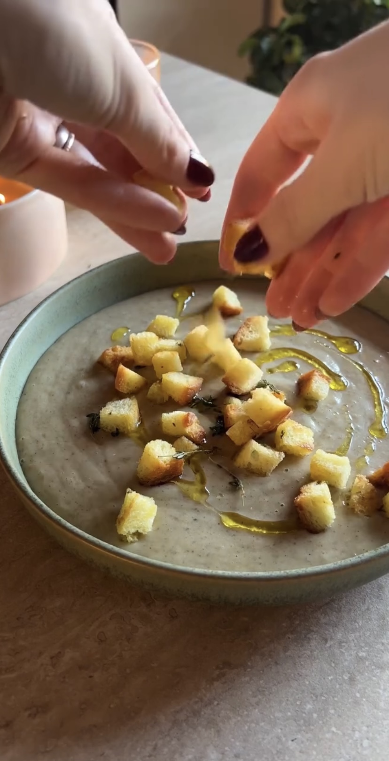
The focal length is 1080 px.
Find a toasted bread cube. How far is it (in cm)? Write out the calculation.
Pixel: (136, 516)
Edges: (127, 541), (142, 495)
Span in pixels = √((142 - 127)² + (541 - 495)²) = 48 px
Physical span ≈ 2.0 cm
Distance from the camera = focal length · physical span / span in pixels = 1080 · 2.0 / 48 = 45.0 cm
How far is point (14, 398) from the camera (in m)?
0.501
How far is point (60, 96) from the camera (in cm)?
37.5
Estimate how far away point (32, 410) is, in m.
0.501
